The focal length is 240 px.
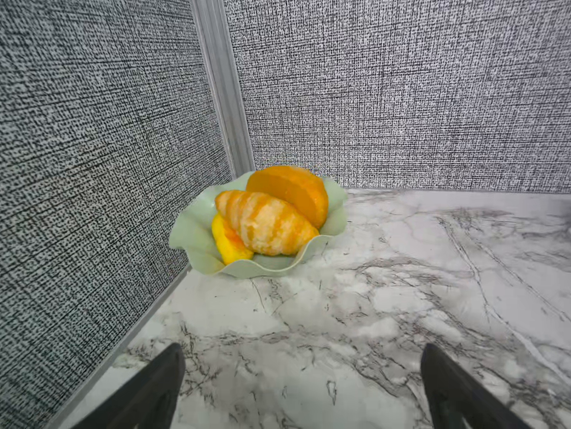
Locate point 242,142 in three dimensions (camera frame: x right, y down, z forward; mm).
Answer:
(-94, -152, 543)

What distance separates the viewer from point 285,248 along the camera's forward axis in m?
0.269

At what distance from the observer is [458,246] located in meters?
0.290

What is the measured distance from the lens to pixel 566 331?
0.194m

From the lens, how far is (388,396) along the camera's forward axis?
171 millimetres

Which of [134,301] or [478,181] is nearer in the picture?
[134,301]

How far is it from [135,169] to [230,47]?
0.283 meters

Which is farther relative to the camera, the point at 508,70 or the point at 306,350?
the point at 508,70

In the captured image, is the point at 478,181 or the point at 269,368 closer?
the point at 269,368

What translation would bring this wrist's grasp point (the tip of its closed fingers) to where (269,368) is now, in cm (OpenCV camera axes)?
(-1.7, 6.8, 10.2)

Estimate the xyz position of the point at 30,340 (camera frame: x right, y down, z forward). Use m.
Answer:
(-0.251, 0.116, 0.242)

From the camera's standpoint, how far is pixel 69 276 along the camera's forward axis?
0.278 metres

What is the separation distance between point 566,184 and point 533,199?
0.368ft

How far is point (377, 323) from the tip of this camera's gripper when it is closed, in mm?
155

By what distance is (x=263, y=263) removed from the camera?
0.291 m

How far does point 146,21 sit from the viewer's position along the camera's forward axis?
363mm

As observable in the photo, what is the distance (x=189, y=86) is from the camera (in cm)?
43.8

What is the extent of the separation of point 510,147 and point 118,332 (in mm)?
666

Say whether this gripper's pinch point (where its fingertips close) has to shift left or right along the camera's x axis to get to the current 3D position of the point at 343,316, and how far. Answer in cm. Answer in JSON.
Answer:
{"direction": "right", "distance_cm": 5.2}

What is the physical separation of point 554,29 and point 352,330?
47.6cm

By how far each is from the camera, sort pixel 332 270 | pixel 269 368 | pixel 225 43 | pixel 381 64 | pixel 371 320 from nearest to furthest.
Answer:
pixel 269 368 → pixel 371 320 → pixel 332 270 → pixel 381 64 → pixel 225 43

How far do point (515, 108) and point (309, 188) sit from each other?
0.391 meters

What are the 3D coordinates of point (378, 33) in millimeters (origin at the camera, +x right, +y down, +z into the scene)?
(156, -281, 393)

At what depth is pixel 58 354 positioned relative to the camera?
0.257 m

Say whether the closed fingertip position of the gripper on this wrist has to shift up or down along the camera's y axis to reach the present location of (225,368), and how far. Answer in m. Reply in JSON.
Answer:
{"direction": "down", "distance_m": 0.070}

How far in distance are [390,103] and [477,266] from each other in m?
0.306

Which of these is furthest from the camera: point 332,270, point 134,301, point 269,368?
point 134,301
